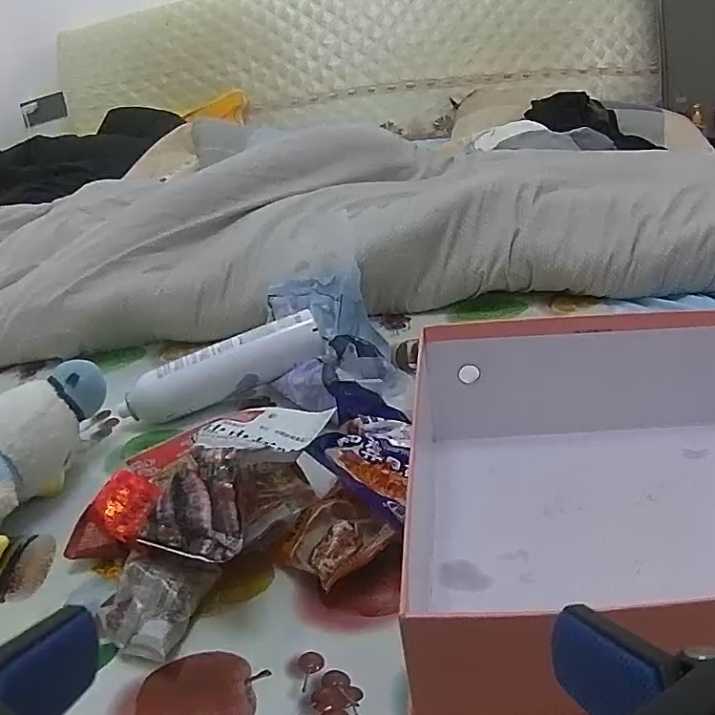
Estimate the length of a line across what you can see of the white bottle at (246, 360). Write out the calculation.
Physical span: about 22.6 cm
Endpoints: (123, 410), (319, 331)
Apparent span = sqrt((319 - 123)^2 + (410 - 331)^2) = 211 px
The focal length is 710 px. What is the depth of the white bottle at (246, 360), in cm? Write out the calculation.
Depth = focal length * physical span / apparent span = 710 * 22.6 / 211 = 76.0 cm
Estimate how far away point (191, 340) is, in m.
0.913
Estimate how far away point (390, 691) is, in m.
0.428
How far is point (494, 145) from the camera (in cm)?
130.5
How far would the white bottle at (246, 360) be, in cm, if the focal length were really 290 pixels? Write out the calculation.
Depth = focal length * physical span / apparent span = 290 * 22.6 / 211 = 31.1 cm
